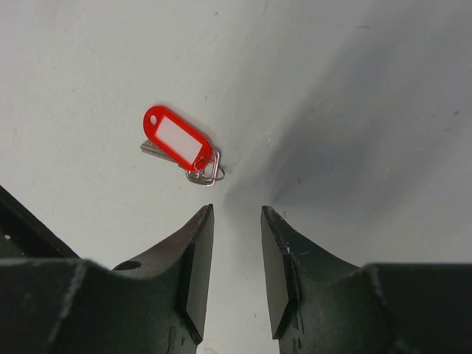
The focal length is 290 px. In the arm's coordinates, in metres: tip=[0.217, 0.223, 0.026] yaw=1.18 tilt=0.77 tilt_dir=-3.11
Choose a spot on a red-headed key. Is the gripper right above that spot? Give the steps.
Red-headed key: at (166, 129)
Where the gripper would land: (246, 204)
Offset right in the picture ≈ -0.048 m
Offset up in the picture ≈ 0.042 m
Picture right, in the arm's axes = (cos(yaw), sin(yaw)) = (cos(1.18), sin(1.18)) = (0.381, 0.925)
Picture up, in the arm's axes = (-sin(yaw), cos(yaw)) = (-0.925, 0.381)
Move = offset right × picture right + offset up × picture up = -0.048 × (0.381, 0.925) + 0.042 × (-0.925, 0.381) = (-0.057, -0.028) m
New position = tip + move = (0.217, 0.223) + (-0.057, -0.028) = (0.160, 0.195) m
Length of the move = √((-0.057)² + (-0.028)²) = 0.064 m
Lined up (within 0.02 m)? 0.064 ≥ 0.02, so no
